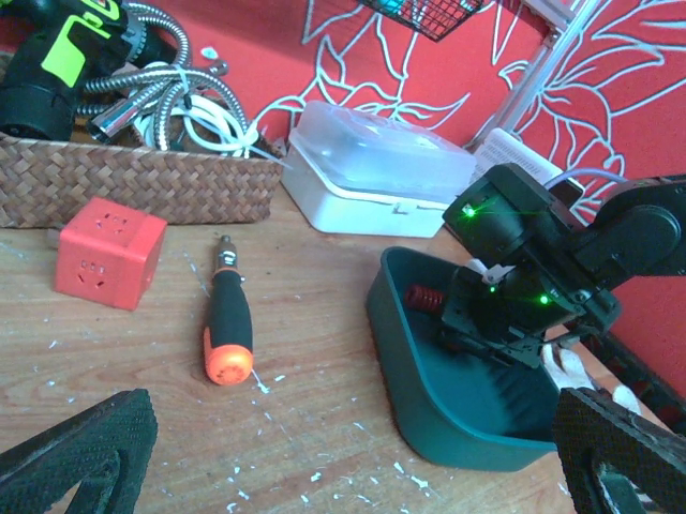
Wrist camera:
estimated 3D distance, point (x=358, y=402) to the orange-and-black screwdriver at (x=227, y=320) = 13.5 centimeters.
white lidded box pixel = (x=375, y=170)
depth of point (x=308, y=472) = 29.5 centimeters.
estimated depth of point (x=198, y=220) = 44.1 centimeters.
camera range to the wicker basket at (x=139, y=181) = 37.5 centimeters.
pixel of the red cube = (x=108, y=250)
